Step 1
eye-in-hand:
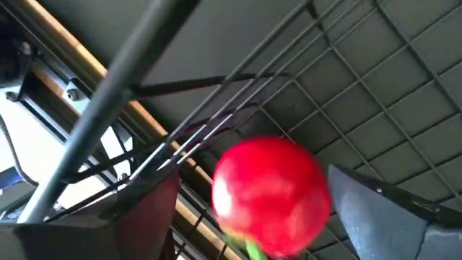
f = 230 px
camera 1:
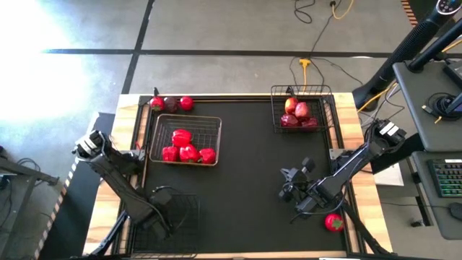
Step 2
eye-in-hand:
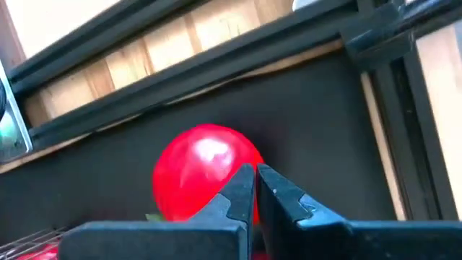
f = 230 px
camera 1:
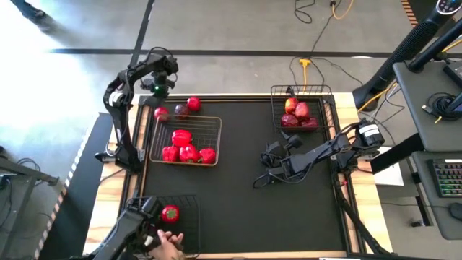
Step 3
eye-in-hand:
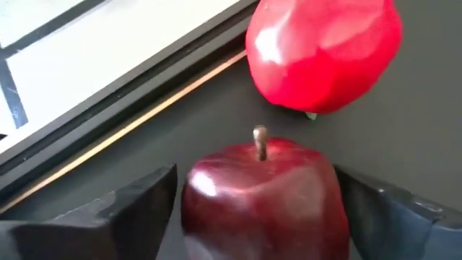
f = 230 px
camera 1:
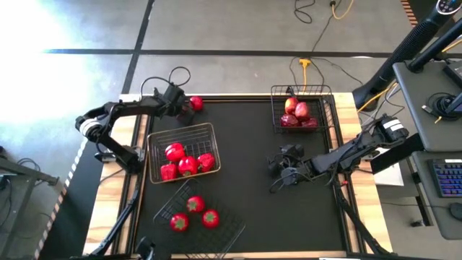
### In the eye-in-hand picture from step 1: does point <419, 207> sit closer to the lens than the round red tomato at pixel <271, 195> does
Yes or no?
Yes.

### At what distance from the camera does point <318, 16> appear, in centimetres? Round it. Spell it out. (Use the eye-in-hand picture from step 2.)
Twelve centimetres.

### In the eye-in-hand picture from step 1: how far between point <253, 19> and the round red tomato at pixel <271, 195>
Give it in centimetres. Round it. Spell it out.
Eleven centimetres.

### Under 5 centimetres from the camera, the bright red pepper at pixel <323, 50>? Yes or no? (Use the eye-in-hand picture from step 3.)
No.

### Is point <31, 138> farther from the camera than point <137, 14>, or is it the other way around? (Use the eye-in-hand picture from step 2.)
Point <31, 138>.

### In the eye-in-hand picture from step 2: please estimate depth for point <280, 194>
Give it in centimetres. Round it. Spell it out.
Seven centimetres.

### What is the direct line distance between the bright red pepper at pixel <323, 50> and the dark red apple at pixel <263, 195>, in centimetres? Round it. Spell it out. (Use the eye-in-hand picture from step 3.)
Six centimetres.

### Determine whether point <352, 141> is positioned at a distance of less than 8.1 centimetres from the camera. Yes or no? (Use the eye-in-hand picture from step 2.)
No.

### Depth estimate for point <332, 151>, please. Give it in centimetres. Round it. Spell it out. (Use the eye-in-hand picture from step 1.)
Seventeen centimetres.

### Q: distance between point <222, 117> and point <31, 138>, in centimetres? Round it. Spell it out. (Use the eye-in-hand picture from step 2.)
Nineteen centimetres.

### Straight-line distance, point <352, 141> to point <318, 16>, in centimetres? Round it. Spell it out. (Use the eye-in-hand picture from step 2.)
Eight centimetres.

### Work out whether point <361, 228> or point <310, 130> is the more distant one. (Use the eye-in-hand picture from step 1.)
Point <310, 130>.

